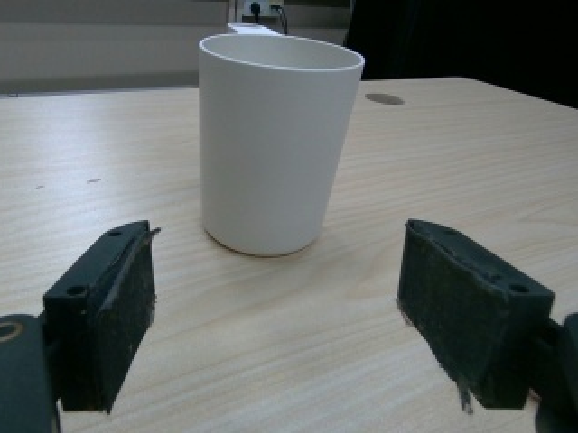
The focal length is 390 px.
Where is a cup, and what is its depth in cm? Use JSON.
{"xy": [277, 138], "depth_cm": 16.5}
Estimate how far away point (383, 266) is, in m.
0.209
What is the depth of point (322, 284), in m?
0.194
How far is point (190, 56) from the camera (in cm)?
156.9
